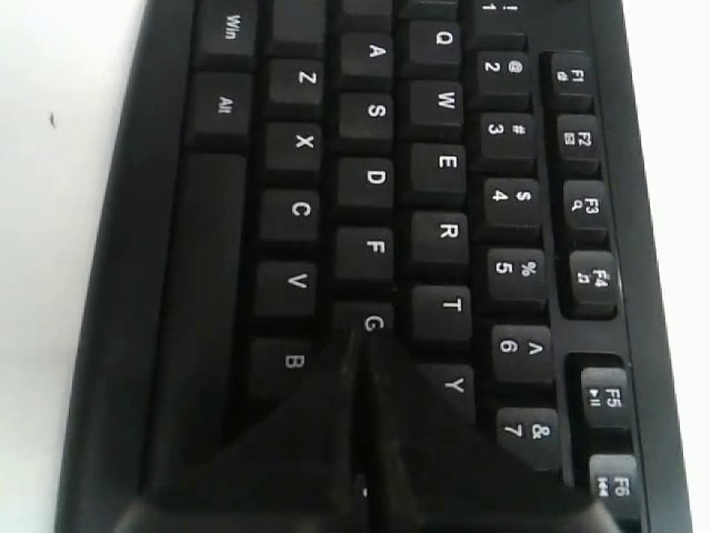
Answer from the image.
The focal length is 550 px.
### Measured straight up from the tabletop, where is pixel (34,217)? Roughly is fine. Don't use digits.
Zero inches.

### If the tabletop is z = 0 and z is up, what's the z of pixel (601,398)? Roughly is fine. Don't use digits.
One inch.

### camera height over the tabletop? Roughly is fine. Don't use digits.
Six inches.

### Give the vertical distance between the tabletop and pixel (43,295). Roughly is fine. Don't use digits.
Zero inches.

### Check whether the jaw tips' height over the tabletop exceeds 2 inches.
No.

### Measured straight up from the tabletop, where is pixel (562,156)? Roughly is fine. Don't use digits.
One inch.

